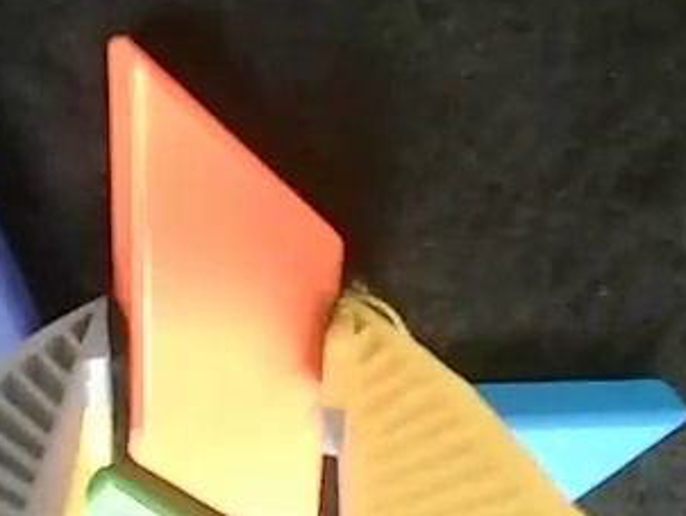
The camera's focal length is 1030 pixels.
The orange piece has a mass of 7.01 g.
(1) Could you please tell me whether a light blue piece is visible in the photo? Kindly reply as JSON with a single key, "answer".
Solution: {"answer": "yes"}
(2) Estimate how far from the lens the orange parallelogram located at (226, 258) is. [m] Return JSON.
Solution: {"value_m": 0.111}
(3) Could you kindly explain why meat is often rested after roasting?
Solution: Resting helps the meat keep its juices when it is cut.
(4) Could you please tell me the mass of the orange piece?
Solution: 7.01 g
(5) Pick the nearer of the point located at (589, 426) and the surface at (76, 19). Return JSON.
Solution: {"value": "surface at (76, 19)"}
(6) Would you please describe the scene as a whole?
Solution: Two gripper fingers, one grey and one yellow, are on either side of a flat orange piece with slanted ends. A light blue piece lies to the right, with parts of a green piece at the bottom and a darker blue object at the left edge. Everything is set against a dark surface.
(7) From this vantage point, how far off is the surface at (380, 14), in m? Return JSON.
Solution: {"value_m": 0.106}
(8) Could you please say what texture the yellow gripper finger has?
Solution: Ridged, with parallel lines
